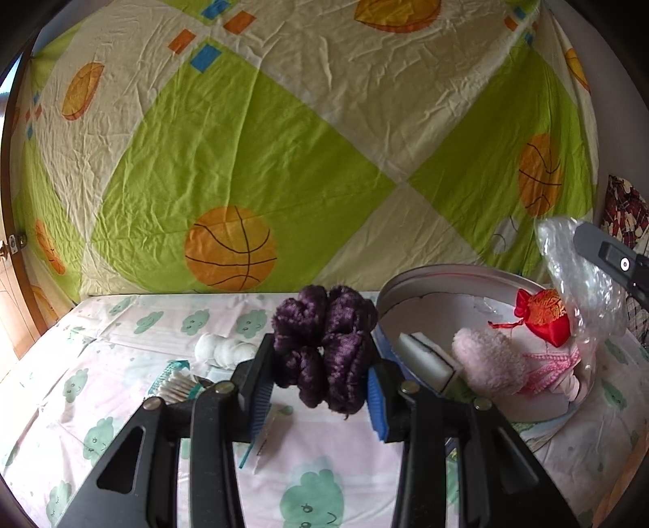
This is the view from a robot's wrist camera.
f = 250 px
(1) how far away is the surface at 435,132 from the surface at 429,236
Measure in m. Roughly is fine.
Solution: 0.16 metres
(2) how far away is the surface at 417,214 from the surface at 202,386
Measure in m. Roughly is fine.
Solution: 0.36 metres
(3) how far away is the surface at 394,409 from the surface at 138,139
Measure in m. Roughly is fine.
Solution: 0.43 metres
